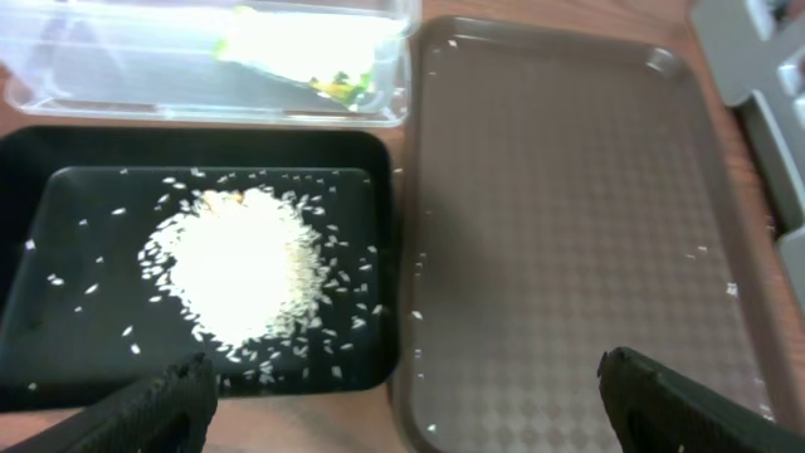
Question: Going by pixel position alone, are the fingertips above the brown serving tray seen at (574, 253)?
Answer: no

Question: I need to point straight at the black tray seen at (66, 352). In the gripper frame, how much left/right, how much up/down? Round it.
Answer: left by 0.22 meters, down by 0.12 meters

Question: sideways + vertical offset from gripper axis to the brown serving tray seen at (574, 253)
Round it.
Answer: right by 0.14 meters, down by 0.10 meters

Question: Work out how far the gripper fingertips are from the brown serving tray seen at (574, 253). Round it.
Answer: approximately 0.28 meters

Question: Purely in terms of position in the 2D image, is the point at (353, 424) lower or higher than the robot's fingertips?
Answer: lower

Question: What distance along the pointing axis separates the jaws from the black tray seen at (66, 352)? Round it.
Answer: approximately 0.13 meters

